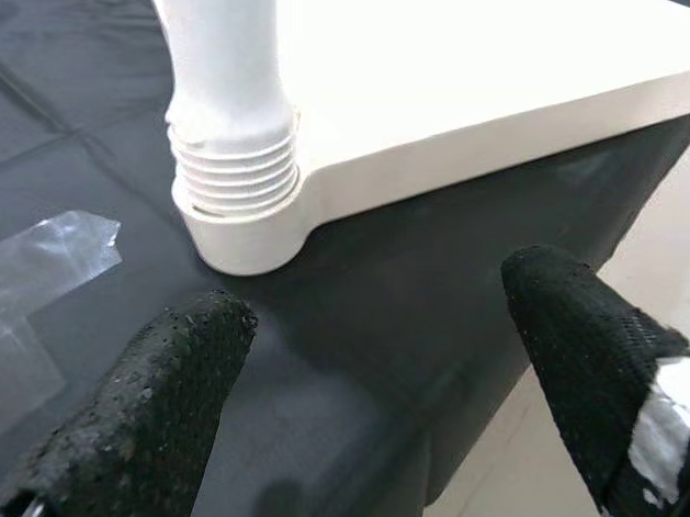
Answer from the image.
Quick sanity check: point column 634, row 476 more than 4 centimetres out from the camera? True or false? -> True
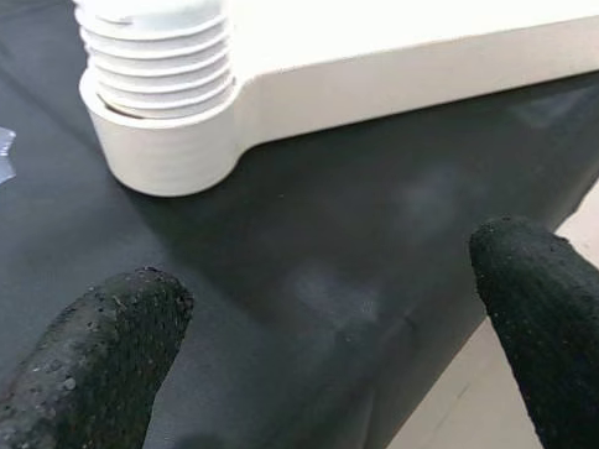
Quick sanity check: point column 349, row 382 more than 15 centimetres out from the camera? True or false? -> True
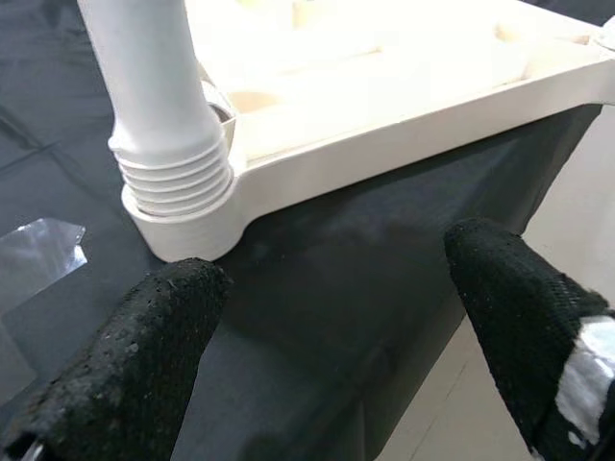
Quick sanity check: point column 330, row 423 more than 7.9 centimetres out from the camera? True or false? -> True
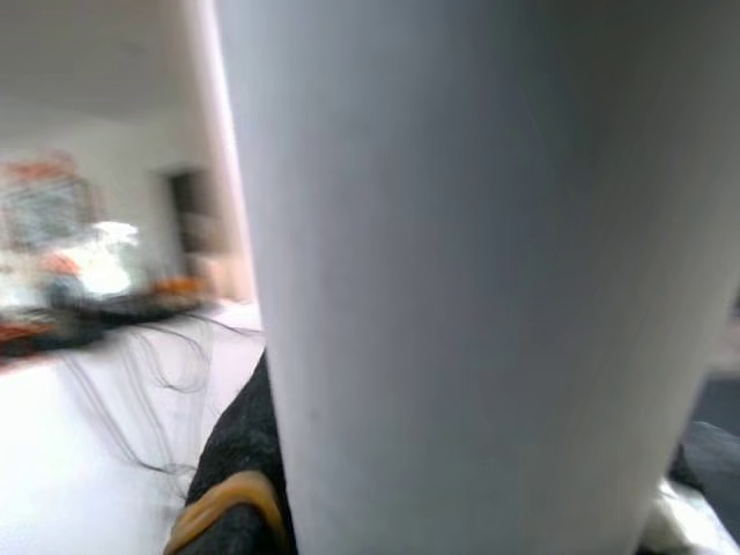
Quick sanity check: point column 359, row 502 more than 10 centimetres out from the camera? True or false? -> False
